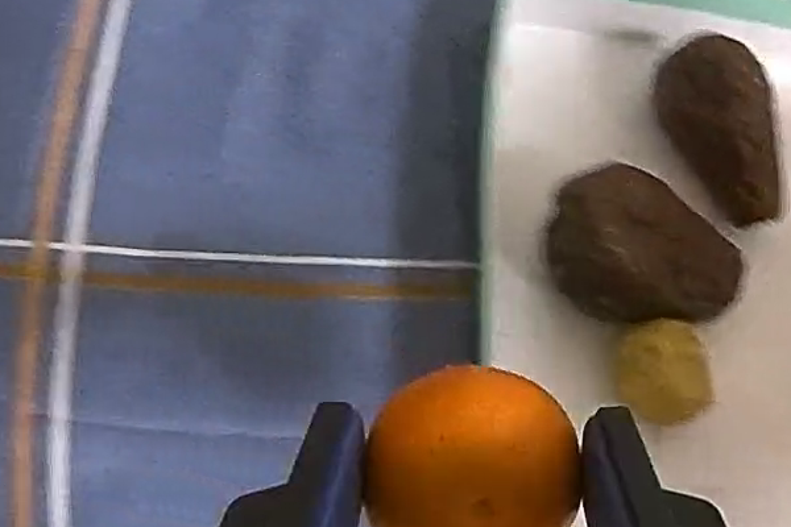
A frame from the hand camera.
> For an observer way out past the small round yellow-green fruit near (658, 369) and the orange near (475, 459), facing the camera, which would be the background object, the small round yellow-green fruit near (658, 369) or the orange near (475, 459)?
The orange
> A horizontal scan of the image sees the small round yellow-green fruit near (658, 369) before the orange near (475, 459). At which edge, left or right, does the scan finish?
Left
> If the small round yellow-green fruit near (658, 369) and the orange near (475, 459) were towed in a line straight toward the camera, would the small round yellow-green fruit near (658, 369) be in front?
No
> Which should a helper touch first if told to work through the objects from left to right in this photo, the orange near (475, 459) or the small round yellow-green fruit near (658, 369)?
The orange
